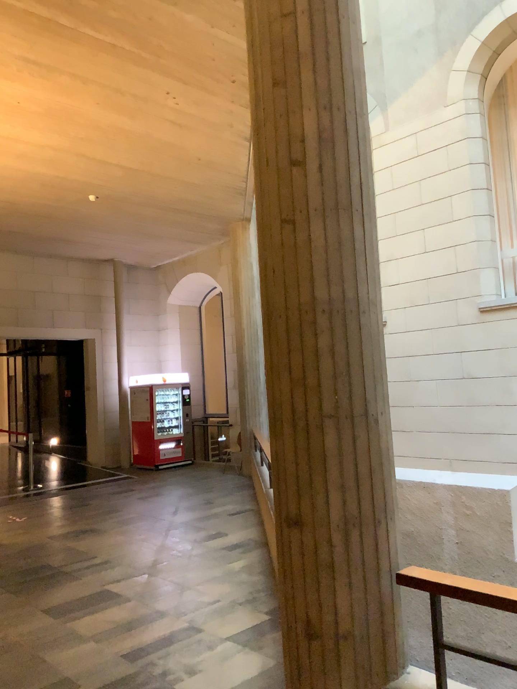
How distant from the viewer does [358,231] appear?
2420 millimetres

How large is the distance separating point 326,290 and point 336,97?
847mm

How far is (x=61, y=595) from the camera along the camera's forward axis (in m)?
4.68

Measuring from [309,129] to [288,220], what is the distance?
1.28 feet

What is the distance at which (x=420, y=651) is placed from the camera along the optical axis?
2359mm

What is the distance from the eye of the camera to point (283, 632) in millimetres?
2383

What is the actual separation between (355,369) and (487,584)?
0.91 meters

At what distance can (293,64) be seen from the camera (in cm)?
246

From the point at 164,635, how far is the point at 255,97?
11.3 feet

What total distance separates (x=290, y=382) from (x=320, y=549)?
678 mm

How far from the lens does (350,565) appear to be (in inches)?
89.4

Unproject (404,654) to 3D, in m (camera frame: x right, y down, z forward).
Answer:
(0.61, 1.32, 2.39)

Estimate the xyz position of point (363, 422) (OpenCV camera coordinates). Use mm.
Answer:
(434, 350, 2342)

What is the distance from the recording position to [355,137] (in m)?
2.47

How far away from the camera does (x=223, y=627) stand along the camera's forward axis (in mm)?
3955

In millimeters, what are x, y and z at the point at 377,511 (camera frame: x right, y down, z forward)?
(487, 710, 2334)

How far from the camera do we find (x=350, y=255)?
2.39 m

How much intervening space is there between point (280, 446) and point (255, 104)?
1.50 metres
